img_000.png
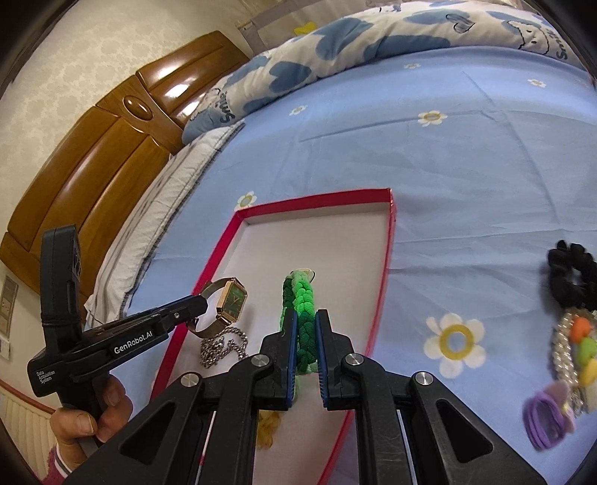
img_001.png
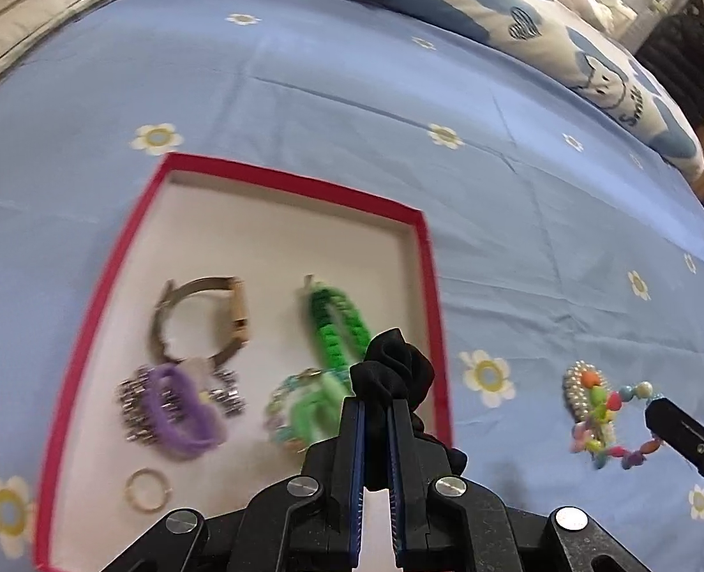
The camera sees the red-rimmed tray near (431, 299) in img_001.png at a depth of 27cm.
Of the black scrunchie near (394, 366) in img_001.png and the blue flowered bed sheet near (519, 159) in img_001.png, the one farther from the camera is the blue flowered bed sheet.
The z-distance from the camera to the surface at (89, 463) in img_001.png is 16cm.
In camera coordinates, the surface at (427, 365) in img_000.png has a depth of 13cm.
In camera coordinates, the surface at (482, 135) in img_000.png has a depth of 19cm.
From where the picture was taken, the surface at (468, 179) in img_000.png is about 18cm away.
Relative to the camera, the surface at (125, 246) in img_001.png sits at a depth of 22cm.
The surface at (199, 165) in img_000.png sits 57cm from the camera.
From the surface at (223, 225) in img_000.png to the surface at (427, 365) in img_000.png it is 34cm.
